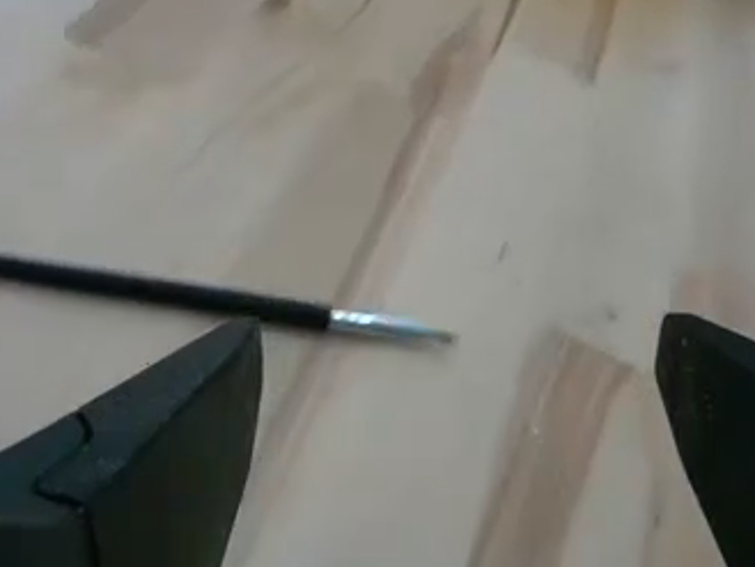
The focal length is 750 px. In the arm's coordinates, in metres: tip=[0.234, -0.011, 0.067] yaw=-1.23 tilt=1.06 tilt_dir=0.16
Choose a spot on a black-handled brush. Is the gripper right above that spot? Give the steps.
Black-handled brush: at (150, 292)
Where the gripper would land: (331, 514)
Error right in the image ≈ -0.050 m
Error up in the image ≈ 0.048 m
Image right, in the arm's axes = (cos(yaw), sin(yaw)) = (cos(-1.23), sin(-1.23)) = (0.334, -0.942)
Image up, in the arm's axes = (-sin(yaw), cos(yaw)) = (0.942, 0.334)
Move = error right * image right + error up * image up = -0.050 * (0.334, -0.942) + 0.048 * (0.942, 0.334) = (0.029, 0.063) m
Goal = tip + move = (0.234, -0.011) + (0.029, 0.063) = (0.263, 0.052) m
Distance to move = sqrt(0.029^2 + 0.063^2) = 0.069 m
Lined up (within 0.02 m)? 0.069 >= 0.02, so no
